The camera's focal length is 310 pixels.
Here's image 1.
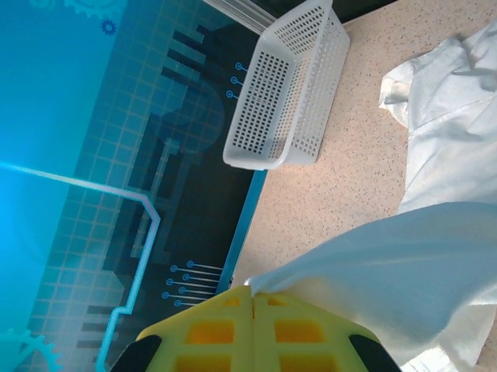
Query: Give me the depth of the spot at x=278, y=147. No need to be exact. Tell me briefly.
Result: That's 731 millimetres.
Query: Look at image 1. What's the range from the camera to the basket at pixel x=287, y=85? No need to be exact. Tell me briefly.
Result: Close to 774 millimetres.
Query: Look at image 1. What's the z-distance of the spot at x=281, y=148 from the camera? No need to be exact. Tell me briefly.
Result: Depth: 719 millimetres.
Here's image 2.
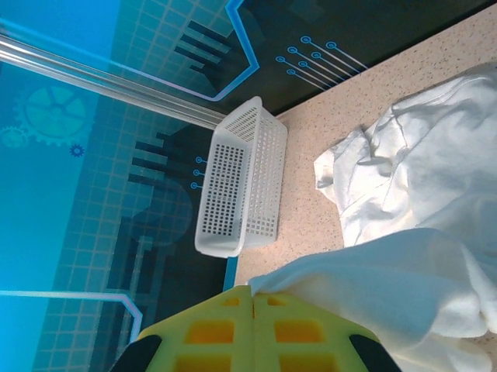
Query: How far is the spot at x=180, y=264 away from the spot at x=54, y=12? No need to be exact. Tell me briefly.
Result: 601 millimetres or so.
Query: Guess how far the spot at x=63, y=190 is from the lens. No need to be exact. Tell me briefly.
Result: Close to 686 millimetres.
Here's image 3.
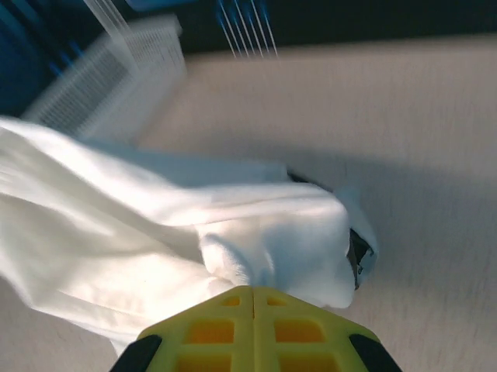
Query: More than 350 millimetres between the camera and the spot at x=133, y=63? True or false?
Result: true
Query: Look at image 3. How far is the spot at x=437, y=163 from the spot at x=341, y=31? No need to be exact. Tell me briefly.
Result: ~301 millimetres
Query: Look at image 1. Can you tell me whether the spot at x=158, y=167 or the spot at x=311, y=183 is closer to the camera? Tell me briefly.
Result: The spot at x=311, y=183, I think.
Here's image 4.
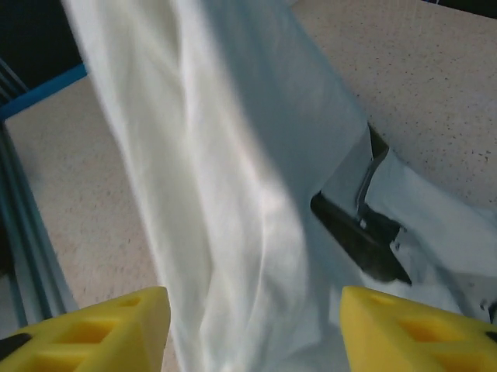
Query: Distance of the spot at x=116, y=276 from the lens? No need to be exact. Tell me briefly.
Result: I'd say 327 millimetres.
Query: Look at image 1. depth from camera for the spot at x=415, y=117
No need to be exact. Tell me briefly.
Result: I'd say 437 millimetres.
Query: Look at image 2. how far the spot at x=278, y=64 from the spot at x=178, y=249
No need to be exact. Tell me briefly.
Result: It comes to 519 millimetres.
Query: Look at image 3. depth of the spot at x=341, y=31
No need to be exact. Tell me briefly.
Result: Approximately 523 millimetres.
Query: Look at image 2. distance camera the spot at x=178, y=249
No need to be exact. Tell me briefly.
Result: Maybe 802 millimetres.
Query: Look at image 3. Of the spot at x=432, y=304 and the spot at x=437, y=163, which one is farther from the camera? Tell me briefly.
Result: The farther one is the spot at x=437, y=163.
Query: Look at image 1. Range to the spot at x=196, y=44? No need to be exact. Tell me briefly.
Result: I'd estimate 701 millimetres.
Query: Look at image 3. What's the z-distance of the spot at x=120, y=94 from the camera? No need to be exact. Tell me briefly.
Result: The camera is 542 millimetres from the spot at x=120, y=94.
